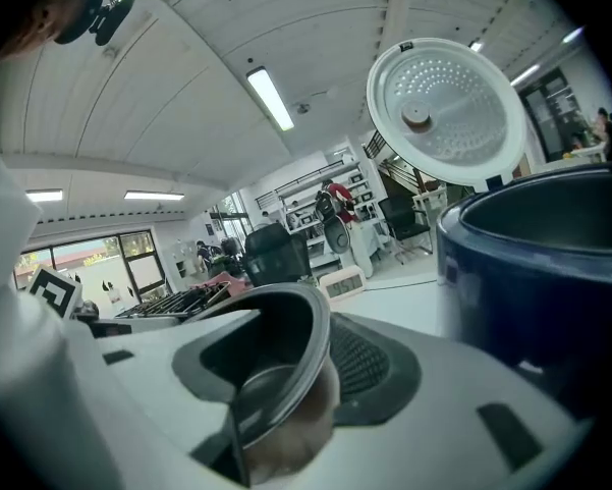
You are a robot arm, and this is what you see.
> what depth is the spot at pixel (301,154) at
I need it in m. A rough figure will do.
The camera is 3.30 m from the spot at pixel (301,154).
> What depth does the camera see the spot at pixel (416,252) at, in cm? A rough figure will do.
The camera is 220 cm from the spot at pixel (416,252).
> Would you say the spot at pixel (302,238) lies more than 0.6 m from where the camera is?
Yes
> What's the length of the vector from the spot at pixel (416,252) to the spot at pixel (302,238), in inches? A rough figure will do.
Approximately 83 in.
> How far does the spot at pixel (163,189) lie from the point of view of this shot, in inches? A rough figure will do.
Approximately 92 in.
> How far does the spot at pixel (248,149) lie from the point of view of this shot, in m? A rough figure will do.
Its depth is about 2.57 m.
